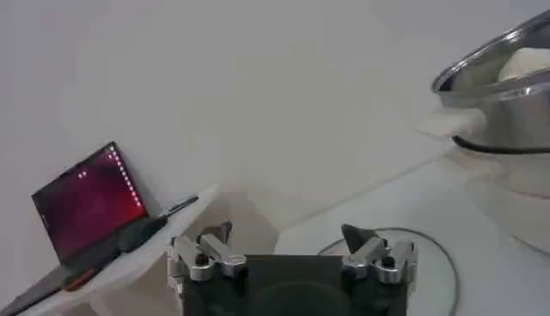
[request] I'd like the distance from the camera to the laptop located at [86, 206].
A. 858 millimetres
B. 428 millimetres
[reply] A
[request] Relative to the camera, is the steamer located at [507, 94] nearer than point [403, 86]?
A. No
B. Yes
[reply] B
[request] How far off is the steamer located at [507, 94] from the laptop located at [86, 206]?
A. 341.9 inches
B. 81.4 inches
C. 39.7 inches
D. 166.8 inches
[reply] C
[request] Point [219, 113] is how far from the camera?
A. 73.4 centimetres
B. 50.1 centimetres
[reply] A
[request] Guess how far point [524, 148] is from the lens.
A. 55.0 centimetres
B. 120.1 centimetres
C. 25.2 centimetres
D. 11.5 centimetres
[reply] C
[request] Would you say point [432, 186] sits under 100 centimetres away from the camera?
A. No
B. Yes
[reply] B
